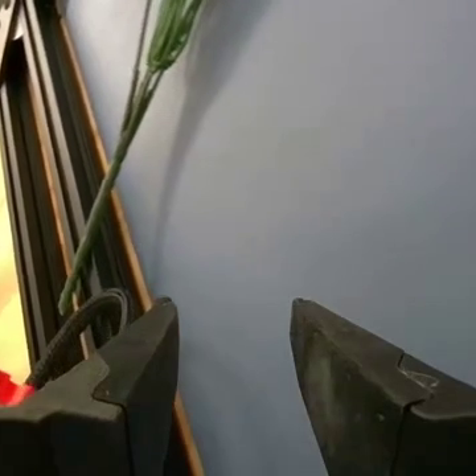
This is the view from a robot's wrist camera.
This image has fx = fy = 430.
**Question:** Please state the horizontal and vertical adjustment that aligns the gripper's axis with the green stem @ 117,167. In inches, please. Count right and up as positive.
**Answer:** [-1.8, 0.9]

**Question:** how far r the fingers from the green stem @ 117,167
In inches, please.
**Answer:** 4.1

